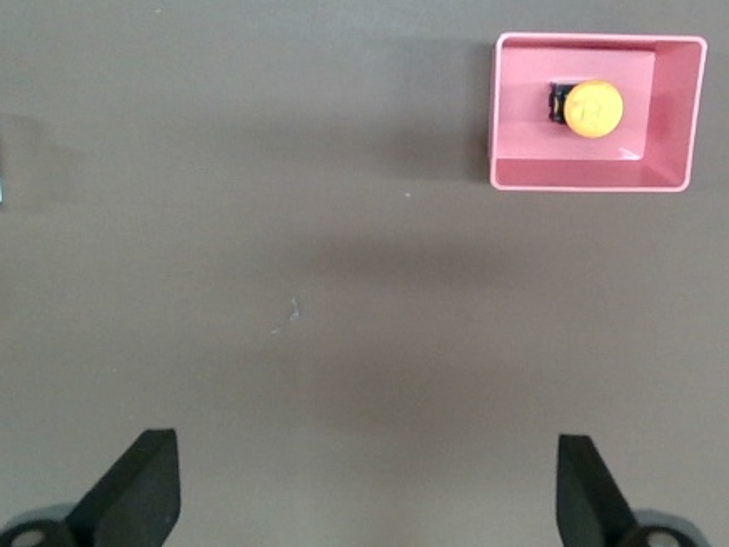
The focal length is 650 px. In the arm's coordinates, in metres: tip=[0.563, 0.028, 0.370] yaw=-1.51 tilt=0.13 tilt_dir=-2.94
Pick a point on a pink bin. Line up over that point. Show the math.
Pink bin: pixel (536, 155)
Where the gripper would land: (389, 176)
Error right in the picture ≈ 0.120 m
Error up in the picture ≈ 0.016 m
Picture right, in the arm's axes = (cos(yaw), sin(yaw)) = (cos(-1.51), sin(-1.51)) = (0.061, -0.998)
Picture up, in the arm's axes = (-sin(yaw), cos(yaw)) = (0.998, 0.061)
Move = error right × picture right + error up × picture up = 0.120 × (0.061, -0.998) + 0.016 × (0.998, 0.061) = (0.023, -0.119) m
Target = tip + move = (0.563, 0.028) + (0.023, -0.119) = (0.586, -0.091) m
Length of the move = √(0.023² + (-0.119)²) = 0.121 m
Lined up to begin with (within 0.02 m)? 0.121 ≥ 0.02, so no
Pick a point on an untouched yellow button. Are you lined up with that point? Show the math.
Untouched yellow button: pixel (596, 104)
Where the gripper would land: (389, 176)
Error right in the picture ≈ 0.142 m
Error up in the picture ≈ 0.063 m
Picture right, in the arm's axes = (cos(yaw), sin(yaw)) = (cos(-1.51), sin(-1.51)) = (0.061, -0.998)
Picture up, in the arm's axes = (-sin(yaw), cos(yaw)) = (0.998, 0.061)
Move = error right × picture right + error up × picture up = 0.142 × (0.061, -0.998) + 0.063 × (0.998, 0.061) = (0.072, -0.138) m
Target = tip + move = (0.563, 0.028) + (0.072, -0.138) = (0.635, -0.110) m
Length of the move = √(0.072² + (-0.138)²) = 0.156 m
Lined up (within 0.02 m)? 0.156 ≥ 0.02, so no
